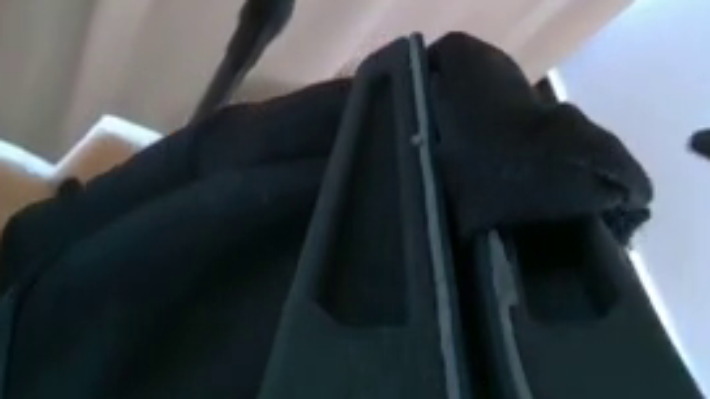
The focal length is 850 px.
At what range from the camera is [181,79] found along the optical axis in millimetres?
1245

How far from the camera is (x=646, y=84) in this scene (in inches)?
61.48

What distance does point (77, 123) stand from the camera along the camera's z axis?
1210 mm

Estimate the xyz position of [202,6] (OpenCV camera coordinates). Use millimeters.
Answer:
(-200, -254, 1101)

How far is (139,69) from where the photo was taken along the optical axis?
1233mm

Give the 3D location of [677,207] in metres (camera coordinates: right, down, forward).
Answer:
(0.591, 0.013, 1.557)

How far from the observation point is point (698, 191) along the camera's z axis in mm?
1512

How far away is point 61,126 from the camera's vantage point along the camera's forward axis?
1.187 m

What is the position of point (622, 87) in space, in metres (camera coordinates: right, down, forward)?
(0.512, -0.215, 1.604)

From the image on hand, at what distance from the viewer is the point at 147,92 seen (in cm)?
128.2

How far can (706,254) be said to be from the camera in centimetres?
152.9

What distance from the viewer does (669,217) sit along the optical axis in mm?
1577

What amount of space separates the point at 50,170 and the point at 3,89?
20.5cm
